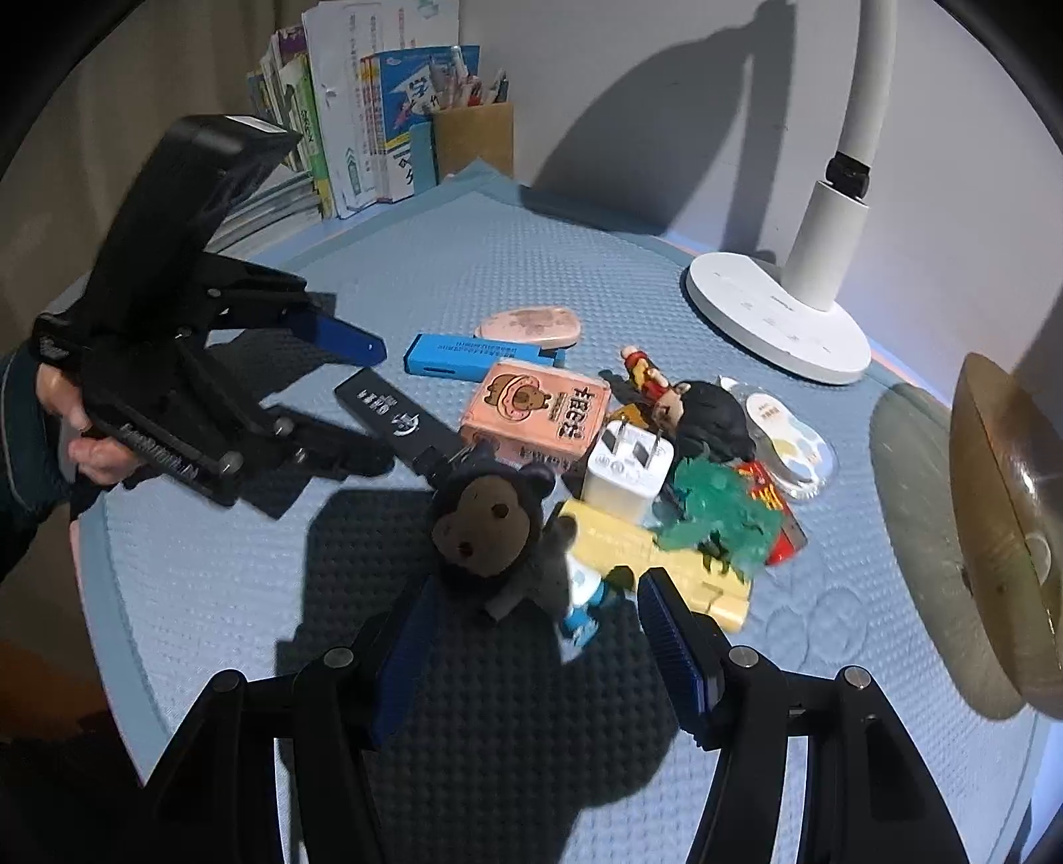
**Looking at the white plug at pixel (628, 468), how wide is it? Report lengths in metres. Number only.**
0.027

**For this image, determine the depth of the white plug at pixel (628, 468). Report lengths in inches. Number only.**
5.4

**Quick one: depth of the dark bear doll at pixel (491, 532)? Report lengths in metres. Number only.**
0.119

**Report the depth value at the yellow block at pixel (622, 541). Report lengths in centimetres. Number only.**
14.0

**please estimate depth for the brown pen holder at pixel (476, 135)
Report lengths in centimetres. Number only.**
33.9

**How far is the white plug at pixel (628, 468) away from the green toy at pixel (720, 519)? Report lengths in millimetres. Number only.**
37

